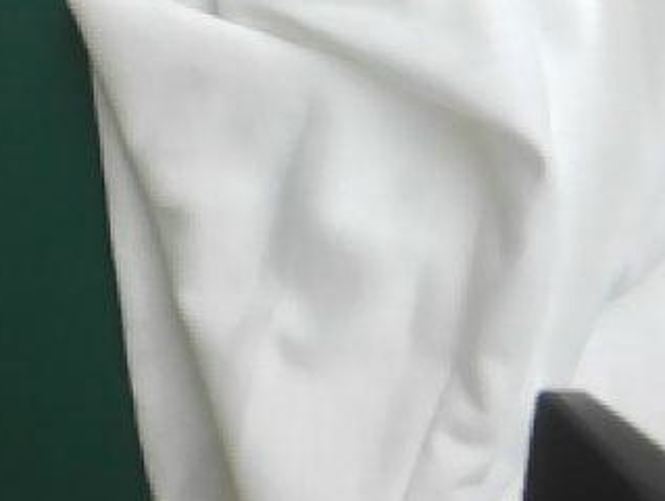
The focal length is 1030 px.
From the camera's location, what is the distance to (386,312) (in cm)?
24.9

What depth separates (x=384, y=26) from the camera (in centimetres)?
25.1

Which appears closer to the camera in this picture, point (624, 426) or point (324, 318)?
point (624, 426)

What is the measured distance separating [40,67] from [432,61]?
9.5cm

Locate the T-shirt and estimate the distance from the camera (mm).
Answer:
(403, 222), 255 mm

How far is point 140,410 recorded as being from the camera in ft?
0.830

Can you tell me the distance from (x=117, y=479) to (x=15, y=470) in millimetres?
25

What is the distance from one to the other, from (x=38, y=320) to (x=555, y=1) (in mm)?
149

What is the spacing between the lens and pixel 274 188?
250 mm

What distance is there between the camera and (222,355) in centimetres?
24.2

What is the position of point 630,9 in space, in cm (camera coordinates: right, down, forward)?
(7.3, -6.0, 26.1)

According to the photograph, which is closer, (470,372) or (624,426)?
(624,426)

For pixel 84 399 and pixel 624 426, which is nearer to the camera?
pixel 624 426

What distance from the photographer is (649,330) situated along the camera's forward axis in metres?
0.274

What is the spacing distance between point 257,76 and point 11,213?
0.068 m

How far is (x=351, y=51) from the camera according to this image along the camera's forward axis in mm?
251

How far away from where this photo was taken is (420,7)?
25.2 cm

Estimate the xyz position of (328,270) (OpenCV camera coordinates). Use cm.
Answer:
(-0.1, 0.5, 25.2)
